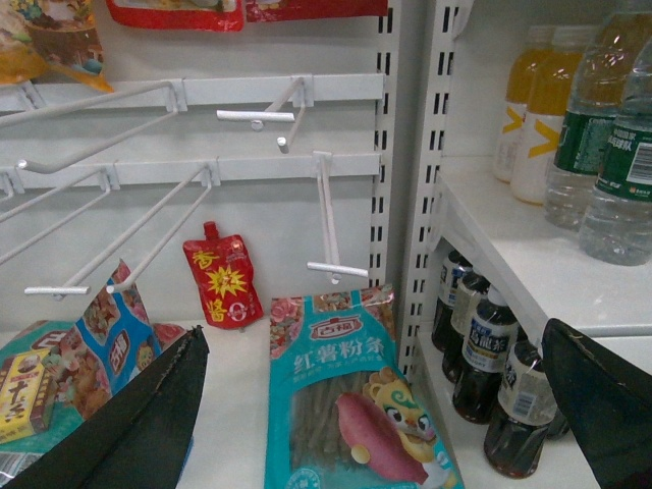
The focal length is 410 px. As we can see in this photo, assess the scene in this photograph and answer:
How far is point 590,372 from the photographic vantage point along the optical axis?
8.3cm

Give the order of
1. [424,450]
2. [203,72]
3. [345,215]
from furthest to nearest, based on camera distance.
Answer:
[345,215] > [203,72] > [424,450]

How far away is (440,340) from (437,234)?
185 millimetres

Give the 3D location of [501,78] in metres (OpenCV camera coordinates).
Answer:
(0.215, -0.232, 0.523)

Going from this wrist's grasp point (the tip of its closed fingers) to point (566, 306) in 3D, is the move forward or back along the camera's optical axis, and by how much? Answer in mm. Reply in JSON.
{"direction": "forward", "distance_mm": 215}

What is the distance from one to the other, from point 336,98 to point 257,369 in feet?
1.250

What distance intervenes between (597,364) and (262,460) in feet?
1.467

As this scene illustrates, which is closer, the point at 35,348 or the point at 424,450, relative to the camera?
the point at 424,450

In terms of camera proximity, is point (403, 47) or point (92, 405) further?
point (403, 47)

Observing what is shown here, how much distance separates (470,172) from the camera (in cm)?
58.2

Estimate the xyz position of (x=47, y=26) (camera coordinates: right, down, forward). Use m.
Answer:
(-0.292, -0.236, 0.412)

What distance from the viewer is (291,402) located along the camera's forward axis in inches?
19.65

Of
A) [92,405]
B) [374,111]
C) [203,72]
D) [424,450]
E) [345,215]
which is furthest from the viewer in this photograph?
[345,215]

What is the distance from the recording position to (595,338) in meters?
0.294

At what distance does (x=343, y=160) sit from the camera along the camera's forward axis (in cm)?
54.1

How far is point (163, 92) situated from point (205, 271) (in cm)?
26.1

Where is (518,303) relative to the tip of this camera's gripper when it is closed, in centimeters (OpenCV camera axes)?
(14.8, 1.6, 25.0)

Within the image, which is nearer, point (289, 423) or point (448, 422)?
point (289, 423)

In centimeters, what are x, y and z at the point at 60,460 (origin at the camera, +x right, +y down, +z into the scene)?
(-4.2, 3.1, 6.2)

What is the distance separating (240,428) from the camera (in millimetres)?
495

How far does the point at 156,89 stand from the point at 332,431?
1.432ft

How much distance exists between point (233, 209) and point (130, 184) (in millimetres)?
138

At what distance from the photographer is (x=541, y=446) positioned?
0.469 meters

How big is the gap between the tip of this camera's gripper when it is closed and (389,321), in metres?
0.537

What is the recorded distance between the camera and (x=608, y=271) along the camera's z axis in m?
0.356

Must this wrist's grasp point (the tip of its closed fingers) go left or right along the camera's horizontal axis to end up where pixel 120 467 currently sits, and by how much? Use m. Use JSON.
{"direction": "left", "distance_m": 0.043}

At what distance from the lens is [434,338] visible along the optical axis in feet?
2.267
